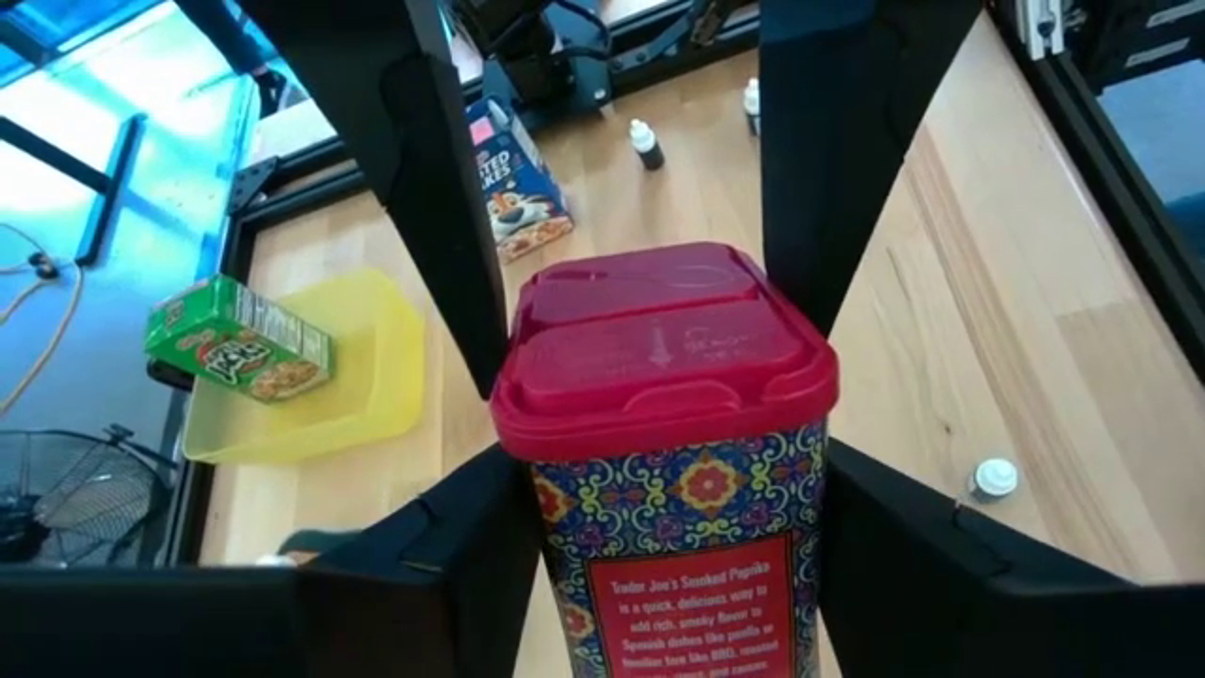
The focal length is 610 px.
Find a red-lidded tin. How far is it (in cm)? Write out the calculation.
Pixel: (663, 402)
Opposite edges: (526, 460), (823, 460)
Apparent span = 823 - 526 = 297 px
Real span ≈ 4.0 cm
Distance from the camera = focal length × real span / apparent span = 610 × 4.0 / 297 = 8.2 cm
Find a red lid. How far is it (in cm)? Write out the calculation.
Pixel: (667, 356)
Opposite edges: (503, 371), (812, 326)
Apparent span = √((812 - 503)² + (371 - 326)²) = 312 px
Real span ≈ 4.5 cm
Distance from the camera = focal length × real span / apparent span = 610 × 4.5 / 312 = 8.8 cm
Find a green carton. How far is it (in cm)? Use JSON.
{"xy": [223, 332], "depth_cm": 45.7}
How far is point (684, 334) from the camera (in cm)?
8.9
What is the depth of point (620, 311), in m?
0.099
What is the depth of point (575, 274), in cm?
11.8
